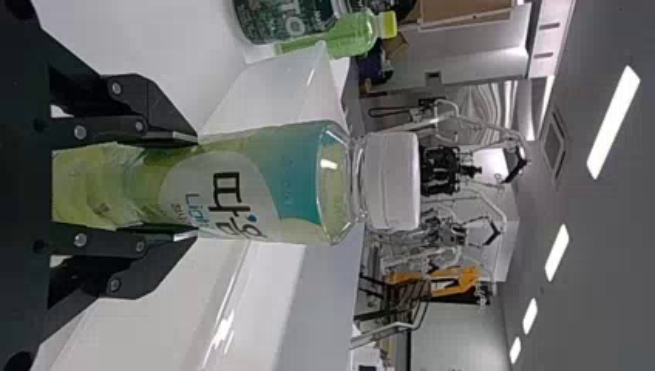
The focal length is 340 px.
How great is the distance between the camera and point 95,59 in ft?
0.654

